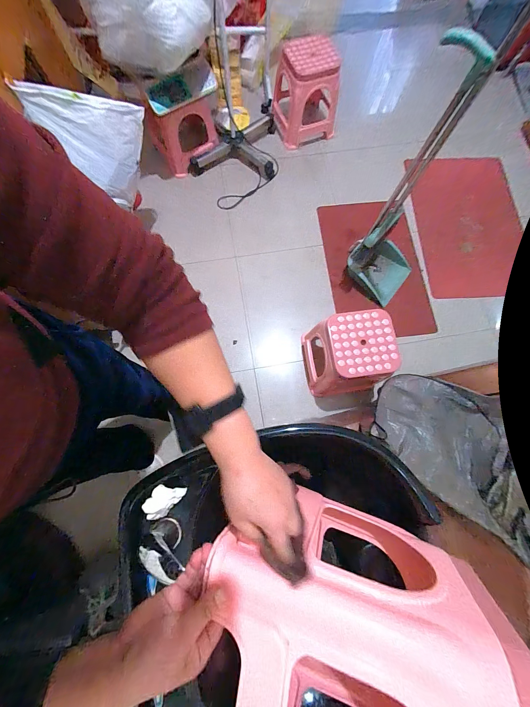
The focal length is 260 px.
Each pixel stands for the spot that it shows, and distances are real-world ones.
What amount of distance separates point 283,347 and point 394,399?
0.719m

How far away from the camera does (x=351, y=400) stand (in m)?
1.192

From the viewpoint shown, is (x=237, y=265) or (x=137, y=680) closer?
(x=137, y=680)

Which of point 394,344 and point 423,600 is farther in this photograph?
point 394,344

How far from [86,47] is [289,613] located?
2160mm

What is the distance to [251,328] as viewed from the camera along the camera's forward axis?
1.344 metres

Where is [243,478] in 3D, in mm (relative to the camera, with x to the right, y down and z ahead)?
(-23, 134, 281)

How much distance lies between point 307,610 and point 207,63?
193.8 centimetres

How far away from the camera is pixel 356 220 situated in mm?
1506

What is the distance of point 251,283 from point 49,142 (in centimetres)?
129.8

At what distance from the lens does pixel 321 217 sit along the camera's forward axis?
1.587 m

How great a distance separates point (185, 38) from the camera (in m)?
1.007

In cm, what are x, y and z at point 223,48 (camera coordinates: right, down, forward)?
(-19.5, -143.3, 124.0)

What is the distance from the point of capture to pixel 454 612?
286 mm

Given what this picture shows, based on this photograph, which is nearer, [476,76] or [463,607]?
[463,607]

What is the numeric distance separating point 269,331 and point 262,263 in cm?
40.8

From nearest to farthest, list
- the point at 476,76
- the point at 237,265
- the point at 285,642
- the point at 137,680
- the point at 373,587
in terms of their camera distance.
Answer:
1. the point at 137,680
2. the point at 285,642
3. the point at 373,587
4. the point at 476,76
5. the point at 237,265

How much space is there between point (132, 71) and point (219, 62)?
1.502ft

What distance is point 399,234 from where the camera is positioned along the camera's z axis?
135.0cm

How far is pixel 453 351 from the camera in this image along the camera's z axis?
1313mm

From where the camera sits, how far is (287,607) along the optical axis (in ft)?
0.913

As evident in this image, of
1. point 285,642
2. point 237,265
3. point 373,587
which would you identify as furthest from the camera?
point 237,265

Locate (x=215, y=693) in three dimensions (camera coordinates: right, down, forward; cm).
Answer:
(-7.8, 54.4, 42.2)
